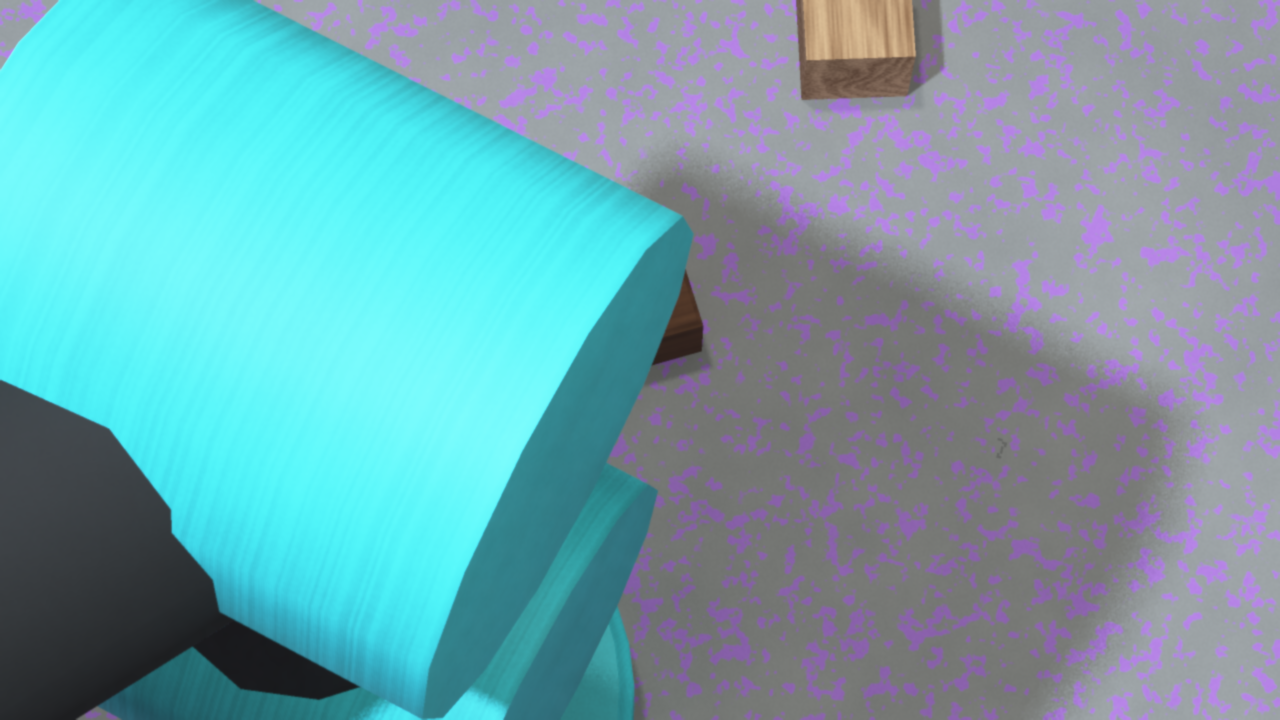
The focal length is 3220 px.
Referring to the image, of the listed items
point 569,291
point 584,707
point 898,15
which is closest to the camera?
point 569,291

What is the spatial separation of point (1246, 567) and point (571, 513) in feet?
1.117

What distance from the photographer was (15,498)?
0.544 m

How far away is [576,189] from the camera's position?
55.9cm

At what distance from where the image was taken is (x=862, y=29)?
914 millimetres

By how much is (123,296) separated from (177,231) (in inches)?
0.55

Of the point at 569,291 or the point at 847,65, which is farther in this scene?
the point at 847,65

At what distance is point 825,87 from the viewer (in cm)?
93.2

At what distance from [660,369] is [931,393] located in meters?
0.077

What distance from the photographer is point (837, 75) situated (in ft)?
3.028

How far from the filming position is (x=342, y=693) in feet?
2.201

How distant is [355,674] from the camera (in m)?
0.561

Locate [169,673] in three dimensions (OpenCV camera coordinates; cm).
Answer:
(-10.0, 6.7, 68.4)

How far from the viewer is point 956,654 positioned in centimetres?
89.3

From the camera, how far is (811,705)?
88.9cm

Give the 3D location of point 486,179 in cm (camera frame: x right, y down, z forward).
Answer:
(-2.6, -3.1, 54.9)

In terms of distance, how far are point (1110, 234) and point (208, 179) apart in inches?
17.36

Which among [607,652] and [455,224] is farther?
[607,652]

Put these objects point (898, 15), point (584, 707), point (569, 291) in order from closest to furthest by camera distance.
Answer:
point (569, 291)
point (584, 707)
point (898, 15)

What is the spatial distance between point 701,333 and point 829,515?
63 millimetres

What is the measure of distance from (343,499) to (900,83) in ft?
1.408

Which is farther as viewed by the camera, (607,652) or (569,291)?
(607,652)

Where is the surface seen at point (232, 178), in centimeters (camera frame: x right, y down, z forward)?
(-6.8, -3.0, 54.0)
